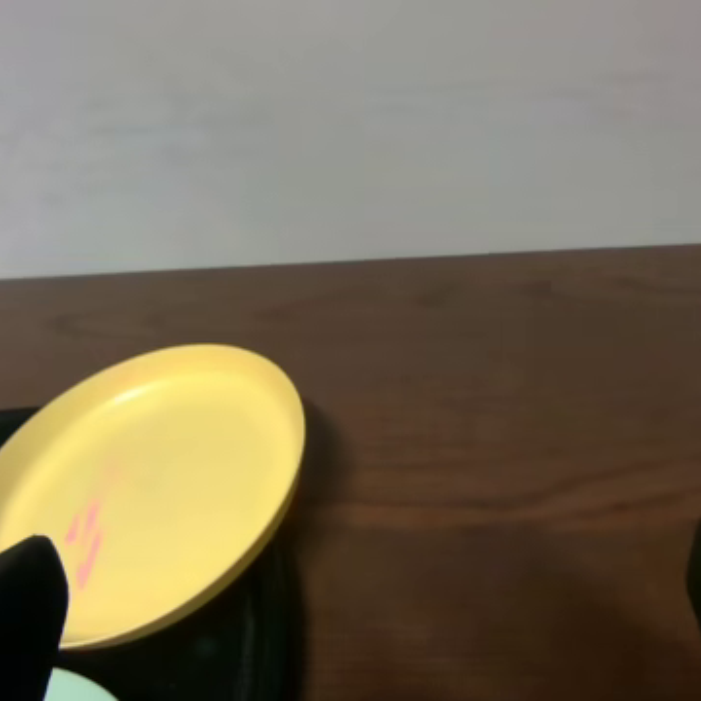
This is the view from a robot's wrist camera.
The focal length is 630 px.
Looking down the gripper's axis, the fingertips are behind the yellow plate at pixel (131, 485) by 21 centimeters.
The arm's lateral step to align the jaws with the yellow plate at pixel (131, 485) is 12 centimeters left.
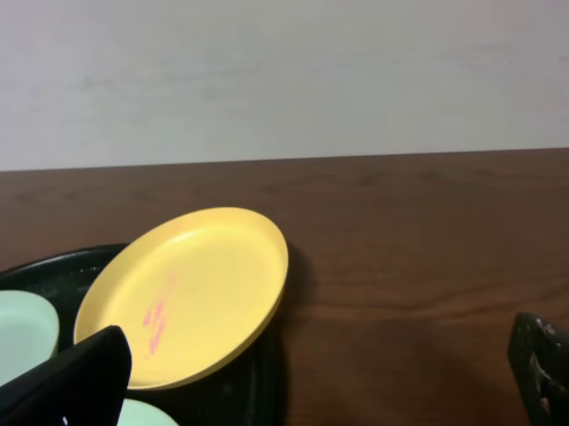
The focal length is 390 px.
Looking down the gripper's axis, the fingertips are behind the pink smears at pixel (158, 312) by 19 centimeters.
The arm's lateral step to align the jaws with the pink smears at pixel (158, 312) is 13 centimeters left.
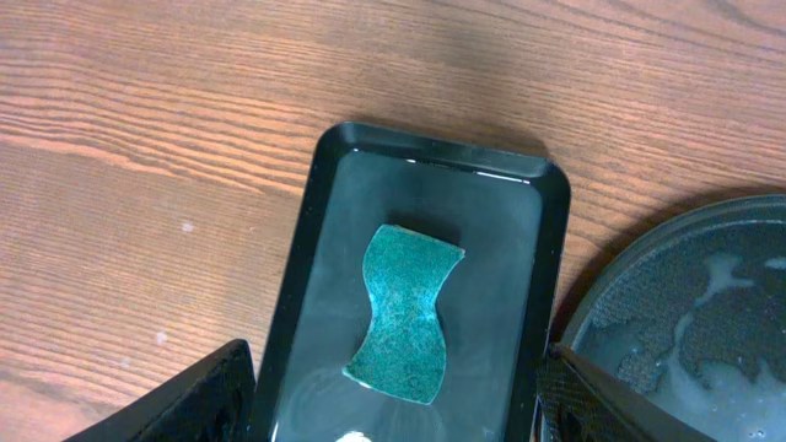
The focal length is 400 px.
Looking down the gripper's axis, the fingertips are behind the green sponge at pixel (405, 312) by 16 centimeters.
